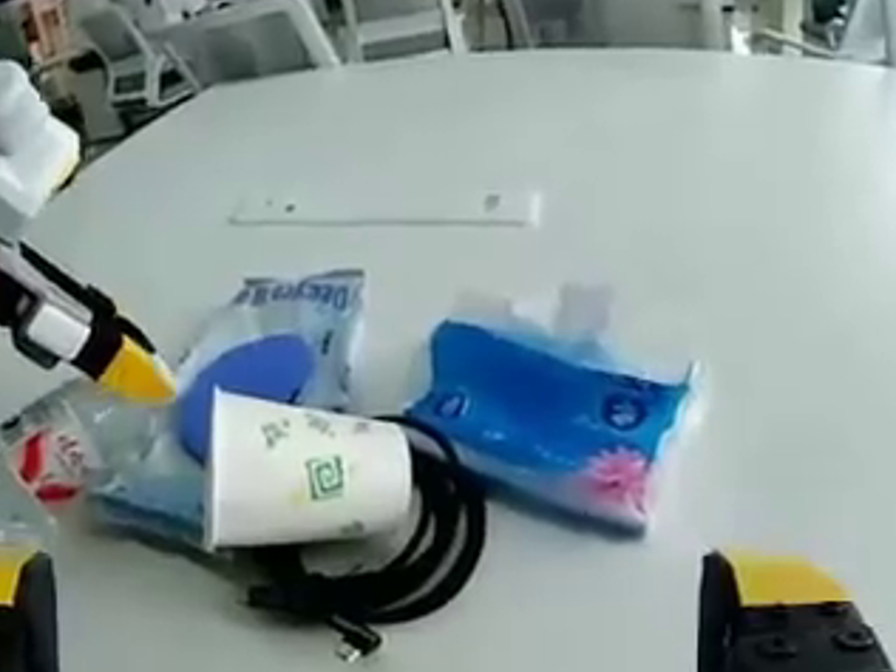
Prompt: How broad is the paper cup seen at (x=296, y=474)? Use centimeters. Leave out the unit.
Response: 5.8

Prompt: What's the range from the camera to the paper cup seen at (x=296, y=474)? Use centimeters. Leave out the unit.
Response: 24.3

